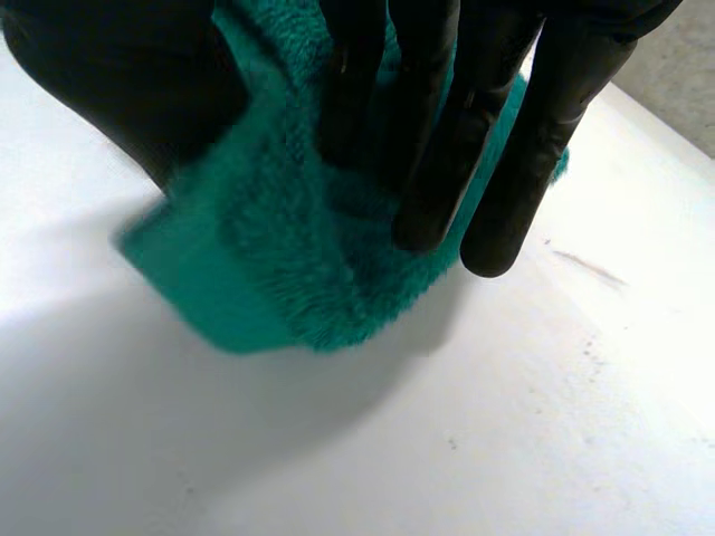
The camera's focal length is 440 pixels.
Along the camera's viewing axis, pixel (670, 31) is 54.8 centimeters out.
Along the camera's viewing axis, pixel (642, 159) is 38.0 centimeters out.
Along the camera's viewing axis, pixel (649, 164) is 37.9 centimeters out.
